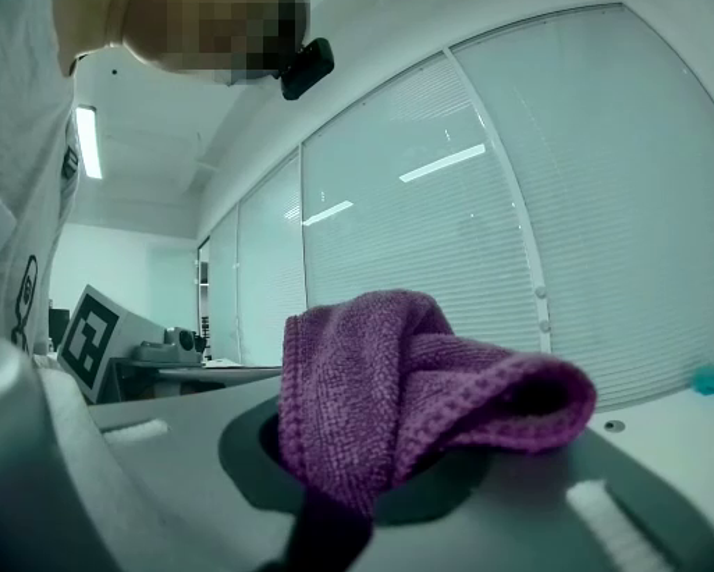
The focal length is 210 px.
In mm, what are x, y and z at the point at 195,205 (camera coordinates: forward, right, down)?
(3169, -3010, -1414)

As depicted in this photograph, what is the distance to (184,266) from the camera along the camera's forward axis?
3065mm

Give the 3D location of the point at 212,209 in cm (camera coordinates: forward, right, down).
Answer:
(258.6, -211.5, -106.0)

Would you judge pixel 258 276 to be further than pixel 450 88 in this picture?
Yes

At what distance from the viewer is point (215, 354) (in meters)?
2.52

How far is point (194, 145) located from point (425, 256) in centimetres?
326.4

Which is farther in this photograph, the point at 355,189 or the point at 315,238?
the point at 315,238

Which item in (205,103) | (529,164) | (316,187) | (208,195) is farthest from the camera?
(208,195)

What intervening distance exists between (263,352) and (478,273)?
160.3cm

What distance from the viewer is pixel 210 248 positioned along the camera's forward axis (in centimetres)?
260.1

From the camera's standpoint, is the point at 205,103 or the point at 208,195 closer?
the point at 205,103

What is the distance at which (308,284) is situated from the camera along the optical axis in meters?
1.24

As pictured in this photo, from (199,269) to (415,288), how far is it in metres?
3.76

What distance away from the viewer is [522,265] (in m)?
0.58

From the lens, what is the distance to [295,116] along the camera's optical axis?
4.419 feet

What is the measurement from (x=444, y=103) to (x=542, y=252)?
75.1 centimetres

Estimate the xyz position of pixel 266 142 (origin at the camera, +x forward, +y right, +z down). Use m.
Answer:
(1.617, -0.866, -1.321)

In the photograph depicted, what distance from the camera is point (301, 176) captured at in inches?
50.62

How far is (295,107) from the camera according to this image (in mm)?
1357

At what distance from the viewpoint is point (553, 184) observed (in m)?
0.48

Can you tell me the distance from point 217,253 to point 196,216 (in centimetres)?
167.5

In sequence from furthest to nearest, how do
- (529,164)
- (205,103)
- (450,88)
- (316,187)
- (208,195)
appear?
(208,195)
(205,103)
(316,187)
(450,88)
(529,164)
